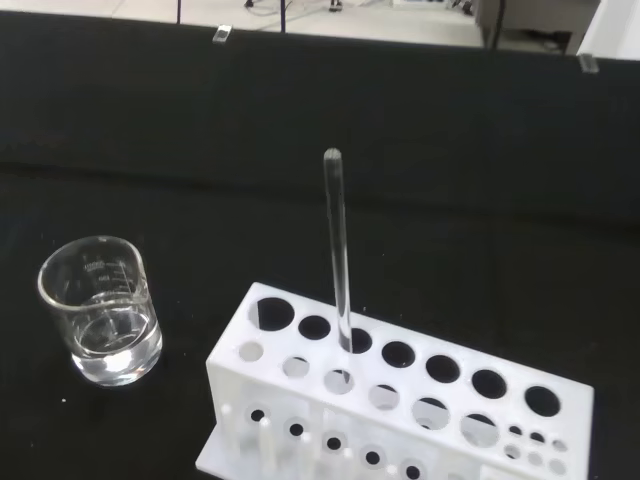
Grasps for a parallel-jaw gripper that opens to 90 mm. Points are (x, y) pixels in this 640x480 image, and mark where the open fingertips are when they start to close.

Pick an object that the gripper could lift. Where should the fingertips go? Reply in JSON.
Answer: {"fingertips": [[33, 320], [161, 276]]}

